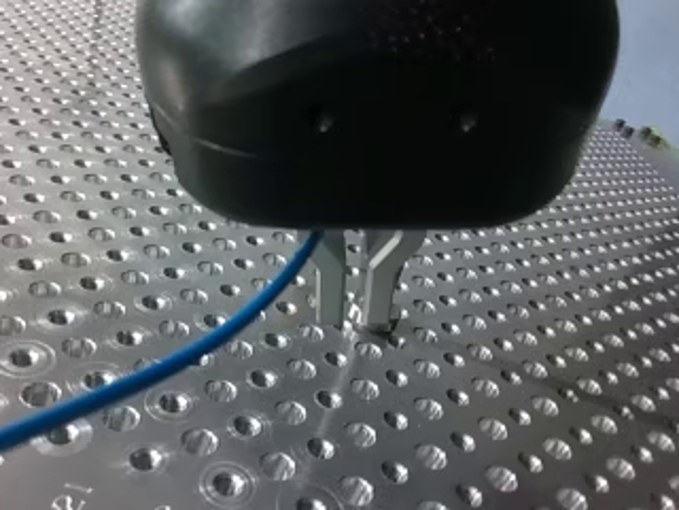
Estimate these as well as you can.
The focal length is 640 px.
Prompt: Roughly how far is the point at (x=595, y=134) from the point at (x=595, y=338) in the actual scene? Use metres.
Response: 0.42 m.

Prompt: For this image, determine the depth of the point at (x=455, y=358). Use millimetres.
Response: 224 mm.

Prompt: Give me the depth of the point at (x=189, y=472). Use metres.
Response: 0.15 m.

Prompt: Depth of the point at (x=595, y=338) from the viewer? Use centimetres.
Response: 26 cm.

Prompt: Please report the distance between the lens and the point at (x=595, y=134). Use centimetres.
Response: 63 cm.

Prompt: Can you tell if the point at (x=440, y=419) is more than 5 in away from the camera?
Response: Yes.

